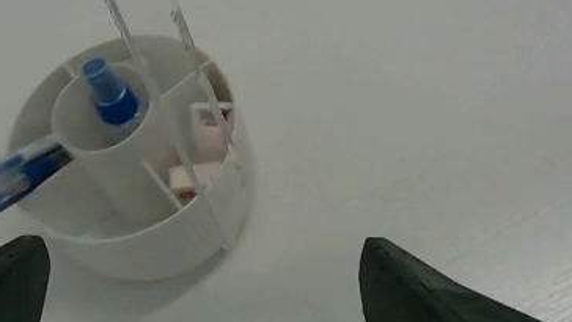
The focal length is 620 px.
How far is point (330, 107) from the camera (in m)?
0.452
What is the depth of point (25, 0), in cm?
58.4
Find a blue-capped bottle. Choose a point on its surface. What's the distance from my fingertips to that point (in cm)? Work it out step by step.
Where the fingertips would meet: at (200, 250), depth: about 14.9 cm
Blue-capped bottle: at (117, 102), depth: about 32.6 cm
Forward = object depth - fingertip depth = 32.6 - 14.9 = 17.7 cm
Right of the fingertips: about -5.1 cm
Down from the fingertips: about -5.9 cm
Straight-line distance = sqrt(forward^2 + right^2 + down^2) = sqrt(17.7^2 + (-5.1)^2 + (-5.9)^2) = 19.3 cm
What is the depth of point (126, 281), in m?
0.424
